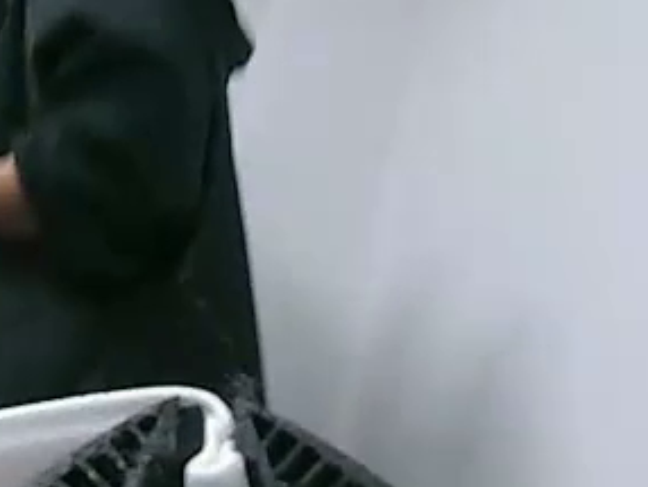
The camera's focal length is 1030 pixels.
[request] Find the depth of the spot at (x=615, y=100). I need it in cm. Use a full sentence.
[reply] Seen from the camera, the spot at (x=615, y=100) lies at a depth of 76.7 centimetres.
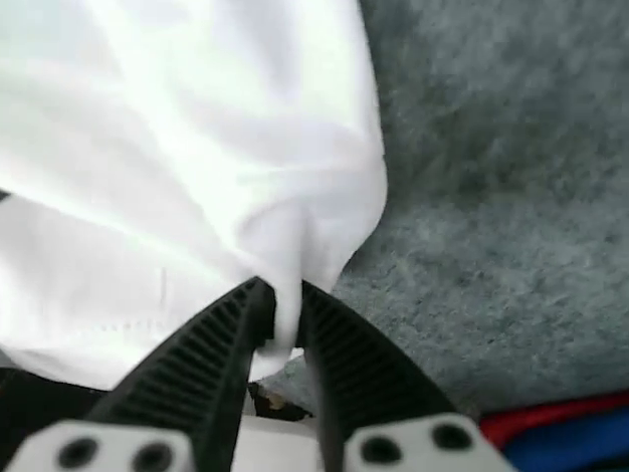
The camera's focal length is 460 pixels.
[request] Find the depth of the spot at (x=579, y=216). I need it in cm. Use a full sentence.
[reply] Seen from the camera, the spot at (x=579, y=216) lies at a depth of 14.1 centimetres.
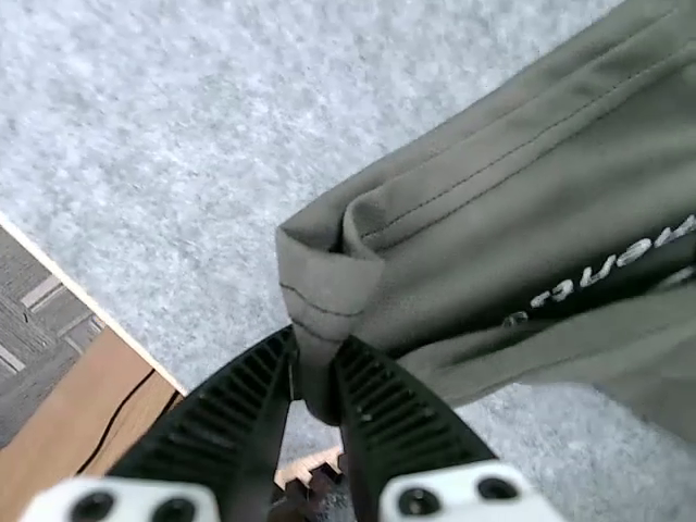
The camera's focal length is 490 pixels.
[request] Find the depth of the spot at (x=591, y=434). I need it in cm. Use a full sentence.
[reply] Seen from the camera, the spot at (x=591, y=434) lies at a depth of 22.2 centimetres.
